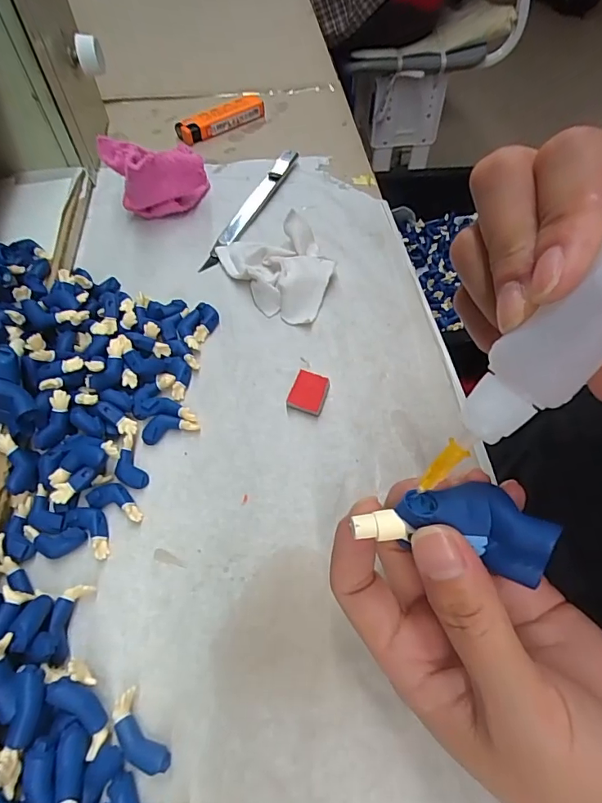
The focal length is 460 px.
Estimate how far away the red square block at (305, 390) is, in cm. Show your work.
Edges: (315, 373), (301, 412)
Actual size across the view ~ 2.2 cm
Size in pixels = sqrt((315 - 301)**2 + (412 - 373)**2) = 41 px
Depth = focal length * actual size / size in pixels = 460 * 2.2 / 41 = 24.7 cm
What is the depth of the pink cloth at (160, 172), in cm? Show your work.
Edges: (100, 158), (206, 173)
Actual size across the view ~ 7.5 cm
Size in pixels = sqrt((206 - 100)**2 + (173 - 158)**2) = 107 px
Depth = focal length * actual size / size in pixels = 460 * 7.5 / 107 = 32.2 cm
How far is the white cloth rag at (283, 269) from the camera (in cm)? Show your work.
Edges: (243, 241), (301, 325)
Actual size across the view ~ 6.5 cm
Size in pixels = sqrt((301 - 243)**2 + (325 - 241)**2) = 102 px
Depth = focal length * actual size / size in pixels = 460 * 6.5 / 102 = 29.3 cm
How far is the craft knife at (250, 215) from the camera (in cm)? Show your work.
Edges: (293, 152), (203, 271)
Actual size across the view ~ 10.8 cm
Size in pixels = sqrt((293 - 203)**2 + (271 - 152)**2) = 149 px
Depth = focal length * actual size / size in pixels = 460 * 10.8 / 149 = 33.3 cm
